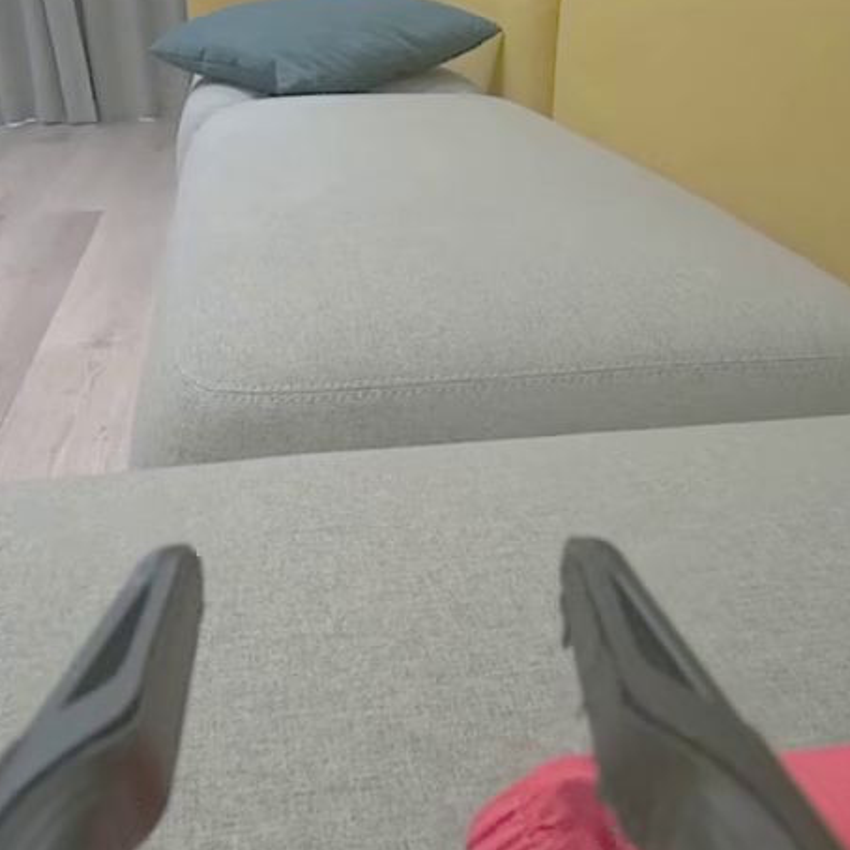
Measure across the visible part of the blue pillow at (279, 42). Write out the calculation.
Real size: about 64.2 cm
Opposite edges: (152, 47), (491, 36)
Size in the image = sqrt((491 - 152)^2 + (47 - 36)^2) = 339 px
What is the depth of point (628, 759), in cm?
8.4
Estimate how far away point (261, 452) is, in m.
0.577
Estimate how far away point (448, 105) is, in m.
1.365
